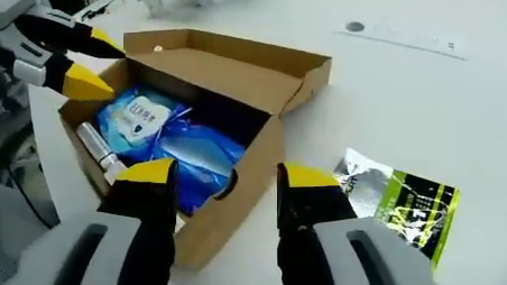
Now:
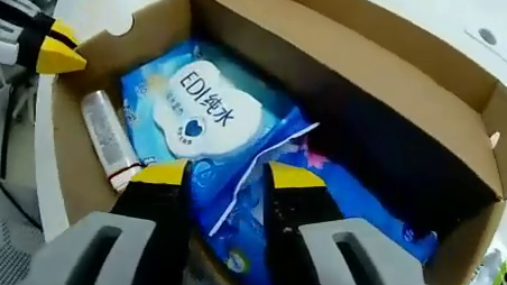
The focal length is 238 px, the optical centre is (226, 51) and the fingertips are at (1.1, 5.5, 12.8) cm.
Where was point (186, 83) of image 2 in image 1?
[132, 109]
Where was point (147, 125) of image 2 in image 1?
[115, 135]
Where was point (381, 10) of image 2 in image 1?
[250, 42]
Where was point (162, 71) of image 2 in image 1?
[119, 106]
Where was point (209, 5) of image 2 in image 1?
[138, 64]
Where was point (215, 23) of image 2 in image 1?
[142, 73]
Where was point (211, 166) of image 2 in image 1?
[148, 143]
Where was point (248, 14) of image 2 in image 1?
[161, 67]
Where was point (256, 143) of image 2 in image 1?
[164, 124]
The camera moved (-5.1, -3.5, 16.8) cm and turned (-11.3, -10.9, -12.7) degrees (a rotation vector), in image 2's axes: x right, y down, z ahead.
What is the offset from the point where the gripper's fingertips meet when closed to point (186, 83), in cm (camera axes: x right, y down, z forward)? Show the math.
Same point in image 1: (132, 109)
Lens distortion: too large to triangulate
Estimated depth: about 20.8 cm
Right of the camera = (x - centre x) * depth / focal length = (186 - 226) * 20.8 / 238 = -3.5 cm
Down from the camera = (y - centre y) * depth / focal length = (83 - 51) * 20.8 / 238 = 2.8 cm
From the fingertips = (right, down, depth) - fingertips = (-3.5, 2.8, 20.8) - (1.1, 5.5, 12.8) = (-4.6, -2.7, 8.0) cm
Between the fingers? no
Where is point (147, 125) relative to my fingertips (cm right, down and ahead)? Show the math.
Same point in image 1: (115, 135)
Lens distortion: too large to triangulate
Estimated depth: about 19.4 cm
Right of the camera: about -6.9 cm
Down from the camera: about 6.5 cm
From the fingertips = (right, down, depth) - fingertips = (-6.9, 6.5, 19.4) - (1.1, 5.5, 12.8) = (-8.0, 1.0, 6.6) cm
Between the fingers? no
